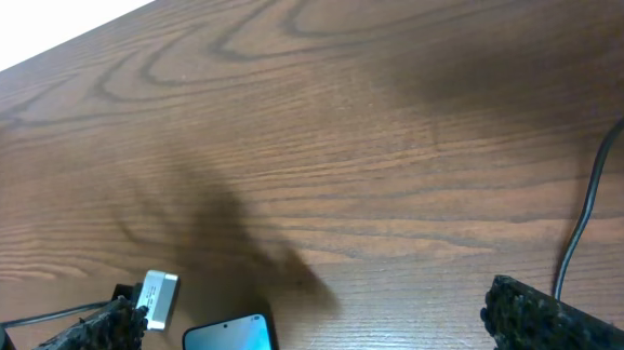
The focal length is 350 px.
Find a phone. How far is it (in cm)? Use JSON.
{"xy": [235, 339], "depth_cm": 30.7}
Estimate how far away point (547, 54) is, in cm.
26.8
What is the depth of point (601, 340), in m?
0.062
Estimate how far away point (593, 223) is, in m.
0.242
